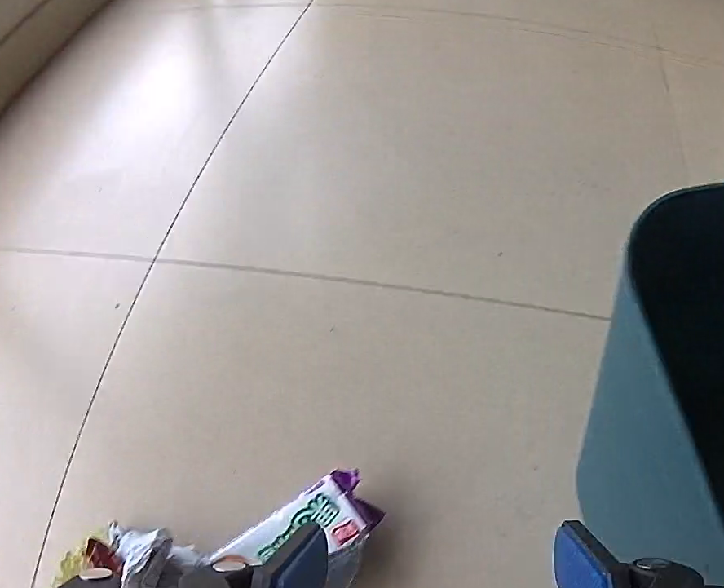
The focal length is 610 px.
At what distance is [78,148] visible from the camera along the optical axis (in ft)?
2.422

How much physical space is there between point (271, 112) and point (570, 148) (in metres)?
0.361

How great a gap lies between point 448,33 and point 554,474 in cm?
65.6

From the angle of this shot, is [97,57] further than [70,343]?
Yes

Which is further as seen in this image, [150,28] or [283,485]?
[150,28]

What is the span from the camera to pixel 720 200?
0.267 metres

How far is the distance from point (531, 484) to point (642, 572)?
0.371 m

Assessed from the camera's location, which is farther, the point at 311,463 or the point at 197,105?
the point at 197,105

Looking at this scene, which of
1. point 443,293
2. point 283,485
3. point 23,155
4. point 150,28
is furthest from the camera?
point 150,28

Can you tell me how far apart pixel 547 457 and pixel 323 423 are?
0.180m

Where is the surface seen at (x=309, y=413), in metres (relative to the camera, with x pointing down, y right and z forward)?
(0.096, -0.043, 0.488)

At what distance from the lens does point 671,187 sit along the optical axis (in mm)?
625

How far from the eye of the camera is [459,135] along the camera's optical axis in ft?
2.250

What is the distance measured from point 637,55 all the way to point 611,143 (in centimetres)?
25.0

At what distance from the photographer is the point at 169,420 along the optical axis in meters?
0.493

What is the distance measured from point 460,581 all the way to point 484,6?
2.738 feet

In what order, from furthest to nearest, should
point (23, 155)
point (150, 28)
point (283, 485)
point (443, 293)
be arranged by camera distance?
point (150, 28)
point (23, 155)
point (443, 293)
point (283, 485)

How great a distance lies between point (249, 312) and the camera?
0.554 metres

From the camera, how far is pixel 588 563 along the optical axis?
9.8 centimetres

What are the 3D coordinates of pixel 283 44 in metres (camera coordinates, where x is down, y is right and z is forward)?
(-0.365, -0.123, 0.839)

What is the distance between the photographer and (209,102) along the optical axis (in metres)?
0.764

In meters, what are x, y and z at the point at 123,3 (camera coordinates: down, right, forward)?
(-0.560, -0.467, 1.012)

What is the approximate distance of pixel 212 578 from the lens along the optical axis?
9.1cm
